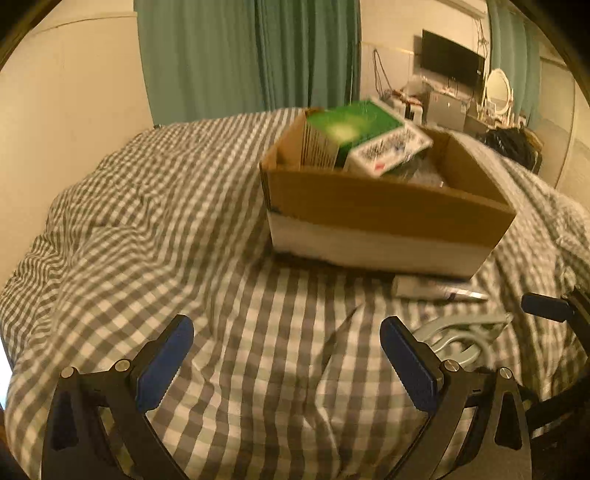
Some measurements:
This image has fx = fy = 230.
Input: Pick the nearer of the white tube at pixel (x=435, y=290) and the checked bedspread at pixel (x=166, y=222).
Output: The white tube.
Input: What depth does the camera see the green-and-white carton at pixel (x=350, y=137) at? Spell it out.
Output: Fifteen centimetres.
Input: What's the camera depth reading for the open cardboard box at pixel (x=384, y=207)? Spell it out.
Output: Fourteen centimetres.
Input: How far away from the viewer does the spot at pixel (x=196, y=84) sit? Spell it out.
Output: Eighty-three centimetres.
Input: Find the distance between the spot at pixel (x=226, y=403) and the camera. Spell it out.
Output: Thirteen centimetres.
Input: Distance of the spot at pixel (x=406, y=154) from camera < 26 centimetres? Answer yes or no.
Output: Yes.
